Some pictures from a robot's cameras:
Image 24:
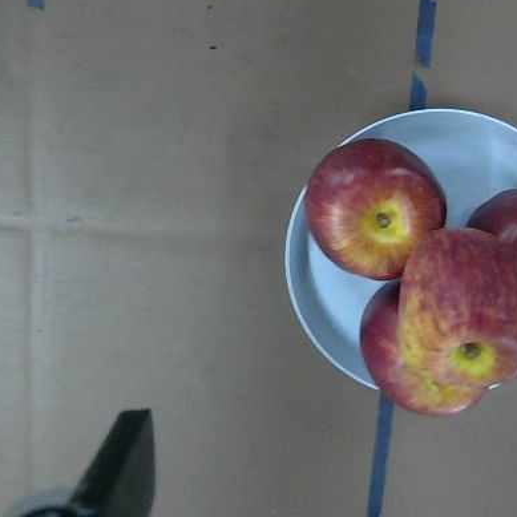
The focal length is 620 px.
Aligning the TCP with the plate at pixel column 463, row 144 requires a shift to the right.
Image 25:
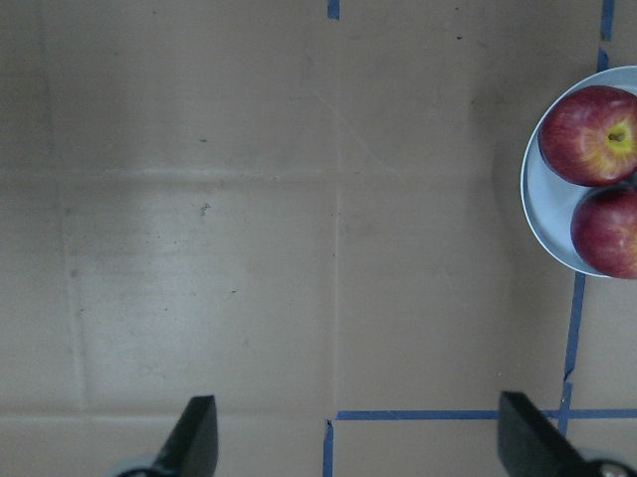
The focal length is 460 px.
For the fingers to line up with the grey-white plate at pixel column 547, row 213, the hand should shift 189 mm to the right.
